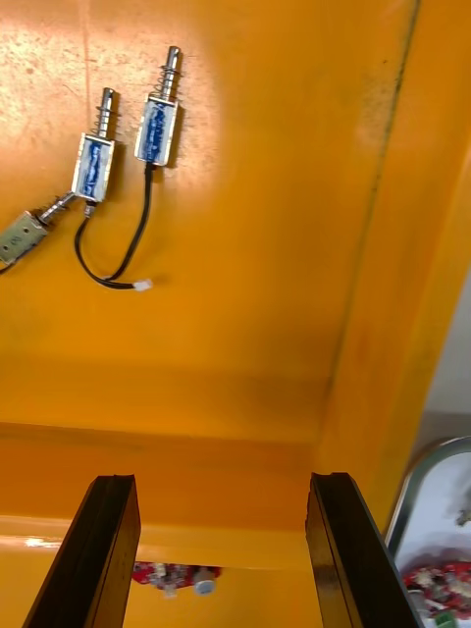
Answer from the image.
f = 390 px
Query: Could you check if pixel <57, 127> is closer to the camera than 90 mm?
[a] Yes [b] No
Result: [b]
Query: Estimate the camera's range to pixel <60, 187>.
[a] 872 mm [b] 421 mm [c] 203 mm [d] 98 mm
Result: [c]
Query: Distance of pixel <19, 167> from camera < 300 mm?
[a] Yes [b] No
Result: [a]
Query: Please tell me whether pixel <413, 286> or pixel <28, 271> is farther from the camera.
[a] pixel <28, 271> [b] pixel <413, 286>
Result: [a]
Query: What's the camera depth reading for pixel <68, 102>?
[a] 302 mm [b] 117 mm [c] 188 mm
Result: [c]
